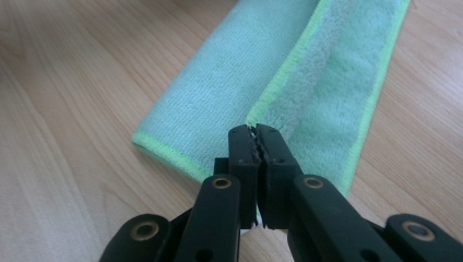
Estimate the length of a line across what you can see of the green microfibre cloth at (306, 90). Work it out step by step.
Real span ≈ 13.5 cm
Endpoints: (194, 55), (372, 112)
Span in the image = √((372 − 194)² + (112 − 55)²) = 187 px
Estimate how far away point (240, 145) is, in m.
0.09
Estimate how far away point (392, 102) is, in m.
0.17
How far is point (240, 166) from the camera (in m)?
0.08
